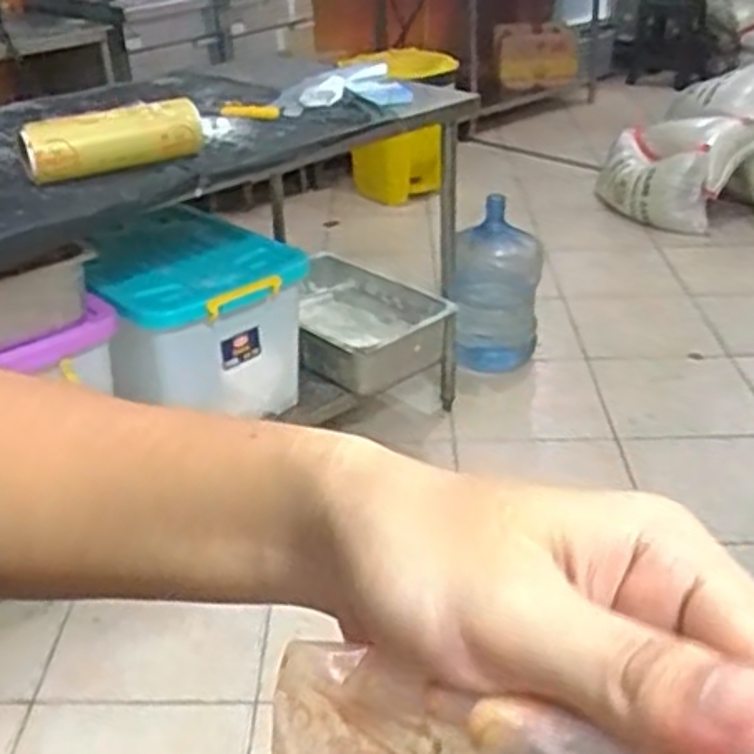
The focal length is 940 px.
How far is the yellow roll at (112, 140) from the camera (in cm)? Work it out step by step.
Endpoints: (23, 155), (202, 121)
Physical size ≈ 32.7 cm
Size in the image = sqrt((202 - 23)^2 + (155 - 121)^2) = 182 px
Distance = focal length * physical size / size in the image = 940 * 32.7 / 182 = 168.9 cm
